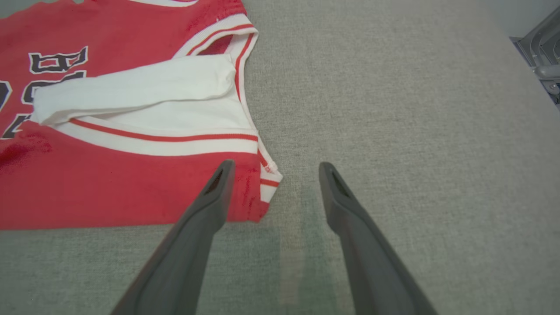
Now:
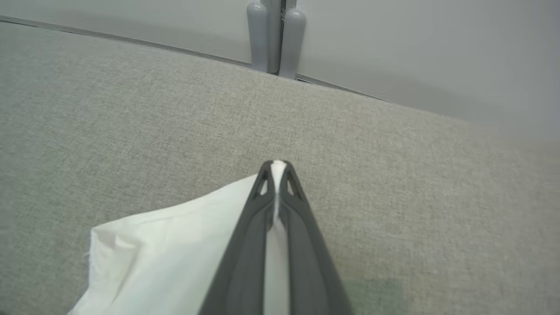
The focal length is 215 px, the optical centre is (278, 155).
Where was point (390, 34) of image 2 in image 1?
out of view
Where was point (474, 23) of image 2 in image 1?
out of view
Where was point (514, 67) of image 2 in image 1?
out of view
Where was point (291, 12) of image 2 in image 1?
out of view
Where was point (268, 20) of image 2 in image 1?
out of view
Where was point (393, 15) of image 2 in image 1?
out of view
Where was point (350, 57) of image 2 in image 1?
out of view
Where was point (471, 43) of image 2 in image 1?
out of view
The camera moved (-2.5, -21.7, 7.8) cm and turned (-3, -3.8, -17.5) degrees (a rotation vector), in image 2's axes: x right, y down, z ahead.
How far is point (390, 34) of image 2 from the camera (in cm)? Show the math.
In image 1: out of view, so can't triangulate
Depth by eye ≈ 36.1 cm
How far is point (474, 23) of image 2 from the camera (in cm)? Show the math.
In image 1: out of view, so can't triangulate
Depth by eye ≈ 30.2 cm
